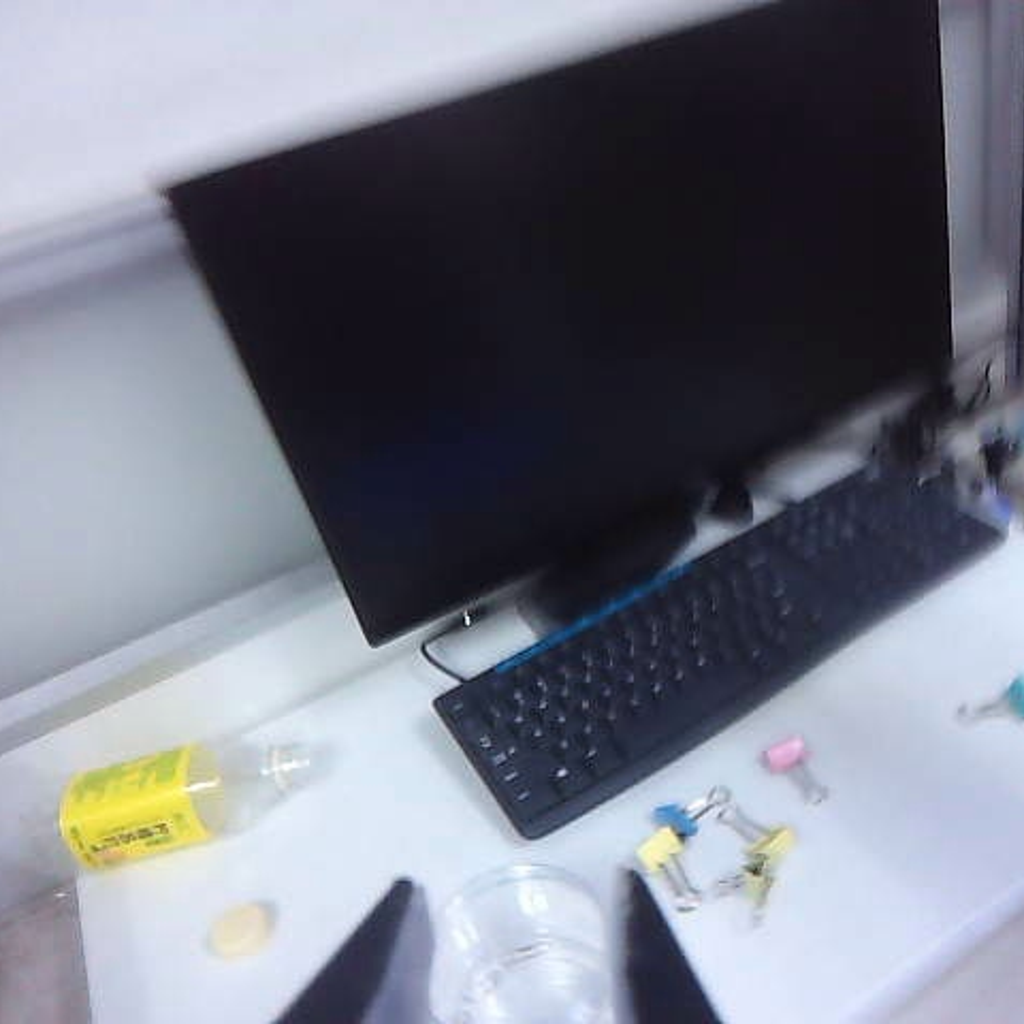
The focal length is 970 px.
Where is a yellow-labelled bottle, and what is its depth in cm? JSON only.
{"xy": [165, 801], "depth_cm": 63.0}
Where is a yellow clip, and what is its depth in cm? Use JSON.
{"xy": [664, 843], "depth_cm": 58.1}
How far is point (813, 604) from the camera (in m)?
0.711
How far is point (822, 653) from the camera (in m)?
0.687
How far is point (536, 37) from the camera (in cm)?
67.0
